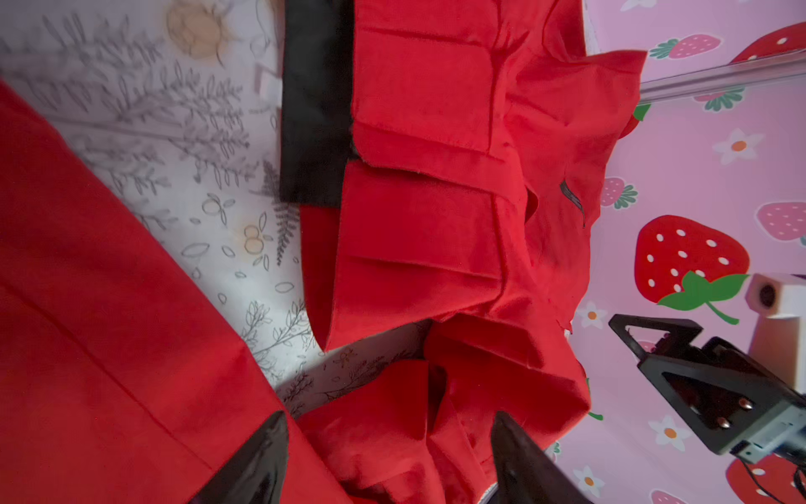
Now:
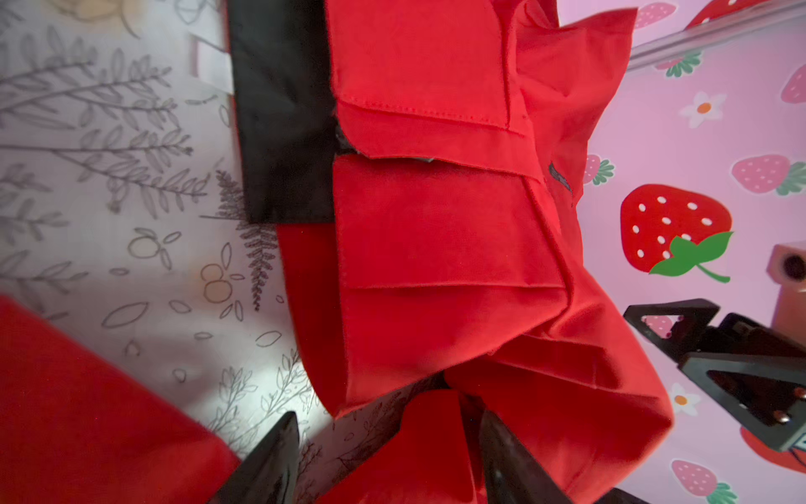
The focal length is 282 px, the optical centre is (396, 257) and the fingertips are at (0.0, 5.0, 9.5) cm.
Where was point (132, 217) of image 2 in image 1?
[206, 186]
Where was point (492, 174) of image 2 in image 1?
[466, 188]
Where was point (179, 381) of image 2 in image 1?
[221, 302]
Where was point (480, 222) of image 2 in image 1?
[447, 223]
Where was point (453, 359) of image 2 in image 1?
[409, 320]
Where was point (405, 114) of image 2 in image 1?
[404, 135]
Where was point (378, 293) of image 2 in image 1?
[363, 265]
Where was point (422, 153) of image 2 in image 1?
[411, 166]
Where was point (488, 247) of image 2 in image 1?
[447, 241]
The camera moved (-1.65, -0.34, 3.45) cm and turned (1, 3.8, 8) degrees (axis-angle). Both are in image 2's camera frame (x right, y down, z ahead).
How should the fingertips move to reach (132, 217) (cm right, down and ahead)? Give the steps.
In image 1: (206, 186)
Lens distortion: small
Corrected for the turn = (206, 186) rotated by (-1, -3.8, -8) degrees = (170, 217)
Shift in x = 170 - 132 = 38 px
Pixels from centre = 170 - 396 = -226 px
Depth = (focal length × move right - pixels from centre × move ahead) / shift = (282 × (-1.65) - (-226) × 3.45) / 38 = (-465.3 - (-779.7)) / 38 = 314.4 / 38 = 8.3 cm
Right of the camera = (x - centre x) × depth / focal length = (132 - 396) × 8.3 / 282 = -7.8 cm
Down from the camera = (y - centre y) × depth / focal length = (217 - 257) × 8.3 / 282 = -1.2 cm
Offset = (right, down, depth) - fingertips = (-7.8, -1.2, 8.3) - (0.0, 5.0, 9.5) = (-7.8, -6.2, -1.2) cm
If I closed now, would that point be between the fingertips? no
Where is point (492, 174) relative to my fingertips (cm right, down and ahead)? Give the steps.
In image 1: (466, 188)
Lens distortion: small
Corrected for the turn = (466, 188) rotated by (-1, -3.8, -8) degrees = (437, 186)
Shift in x = 437 - 492 = -55 px
Pixels from centre = 437 - 396 = 41 px
Depth = (focal length × move right - pixels from centre × move ahead) / shift = (282 × (-1.65) - 41 × 3.45) / (-55) = (-465.3 - 141.45) / (-55) = -606.75 / (-55) = 11.0 cm
Right of the camera = (x - centre x) × depth / focal length = (492 - 396) × 11.0 / 282 = 3.7 cm
Down from the camera = (y - centre y) × depth / focal length = (174 - 257) × 11.0 / 282 = -3.2 cm
Offset = (right, down, depth) - fingertips = (3.7, -3.2, 11.0) - (0.0, 5.0, 9.5) = (3.7, -8.2, 1.5) cm
If I closed now, would that point be between the fingertips? no
